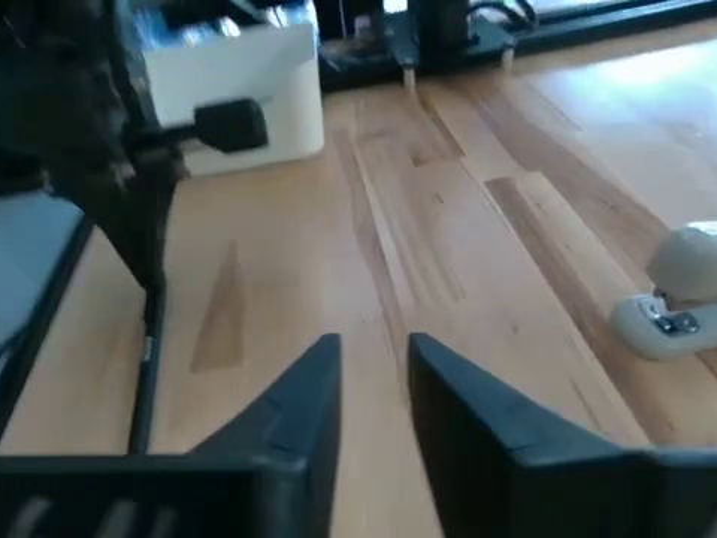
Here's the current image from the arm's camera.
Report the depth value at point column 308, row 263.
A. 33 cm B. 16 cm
A
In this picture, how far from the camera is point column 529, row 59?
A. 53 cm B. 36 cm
A
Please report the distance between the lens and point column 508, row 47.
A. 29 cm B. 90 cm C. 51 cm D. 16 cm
C
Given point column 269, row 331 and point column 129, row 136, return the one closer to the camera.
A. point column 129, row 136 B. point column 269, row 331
A
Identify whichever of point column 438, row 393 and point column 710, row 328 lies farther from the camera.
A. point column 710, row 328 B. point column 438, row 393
A
